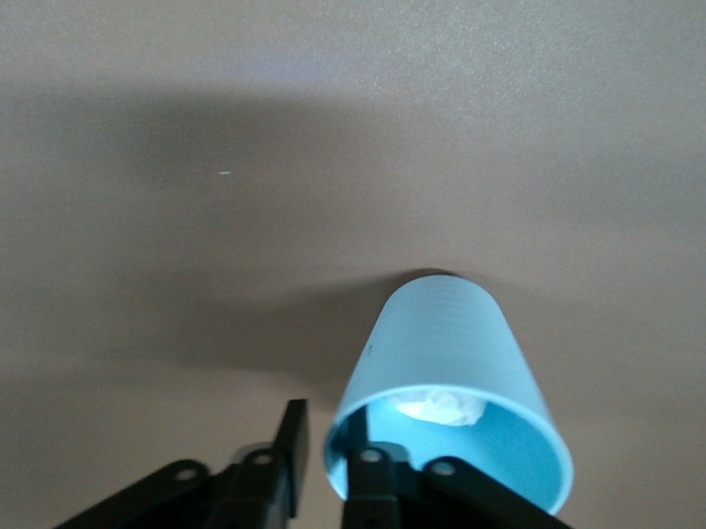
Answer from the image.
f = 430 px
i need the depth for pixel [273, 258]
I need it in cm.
Around 19.5 cm
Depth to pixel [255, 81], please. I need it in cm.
Around 16.6 cm
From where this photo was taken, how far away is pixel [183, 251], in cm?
Around 19.3 cm
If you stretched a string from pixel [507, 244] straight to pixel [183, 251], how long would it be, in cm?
Around 14.7 cm
